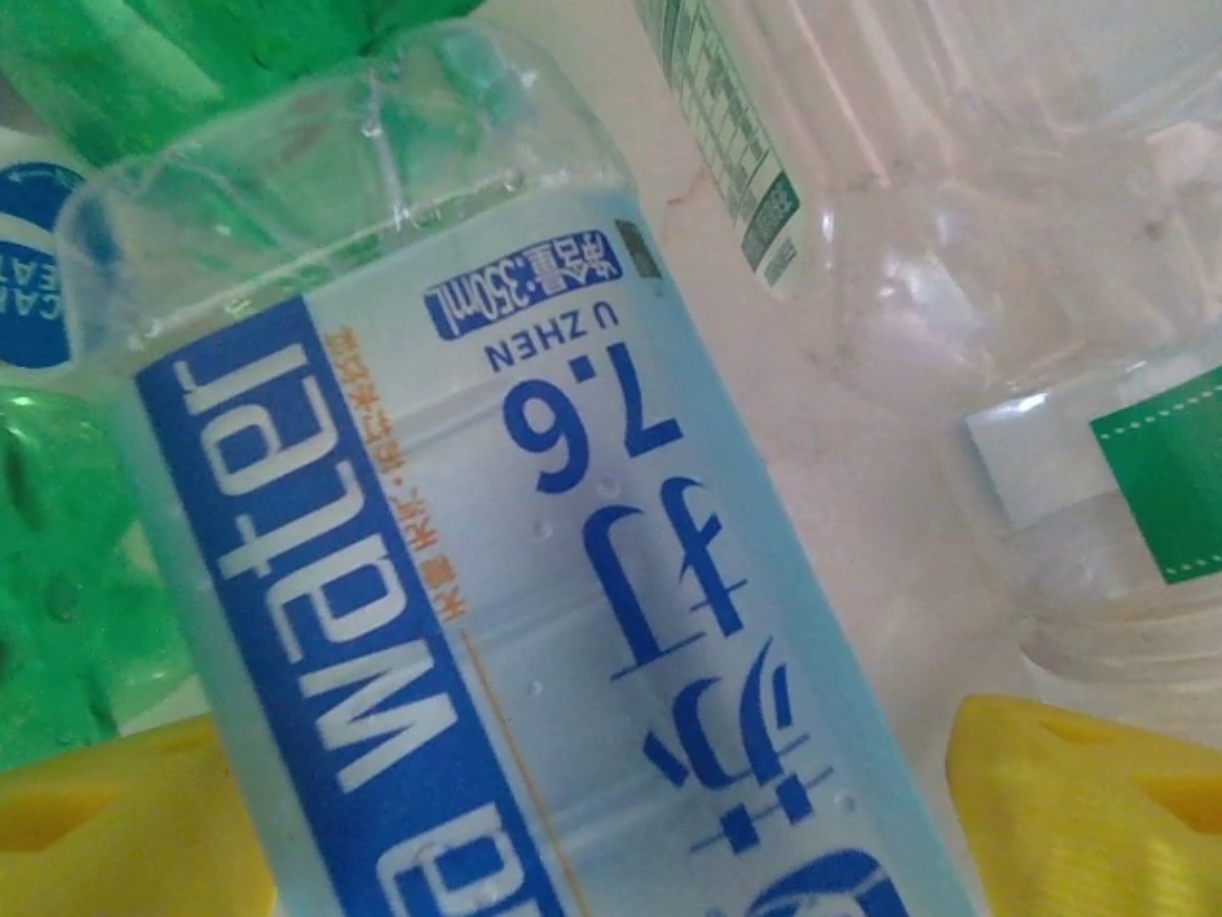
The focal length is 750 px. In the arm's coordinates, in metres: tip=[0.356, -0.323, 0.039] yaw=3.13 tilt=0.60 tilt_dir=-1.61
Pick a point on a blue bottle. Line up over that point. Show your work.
Blue bottle: pixel (535, 574)
Where the gripper would land: (624, 736)
Offset right in the image ≈ -0.006 m
Offset up in the image ≈ 0.021 m
Image right, in the arm's axes = (cos(yaw), sin(yaw)) = (cos(3.13), sin(3.13)) = (-1.000, 0.012)
Image up, in the arm's axes = (-sin(yaw), cos(yaw)) = (-0.012, -1.000)
Move = offset right × image right + offset up × image up = -0.006 × (-1.000, 0.012) + 0.021 × (-0.012, -1.000) = (0.006, -0.021) m
Target = tip + move = (0.356, -0.323) + (0.006, -0.021) = (0.362, -0.344) m
Distance to move = √(0.006² + (-0.021)²) = 0.022 m
Lined up before moving (within 0.02 m)? 0.022 ≥ 0.02, so no
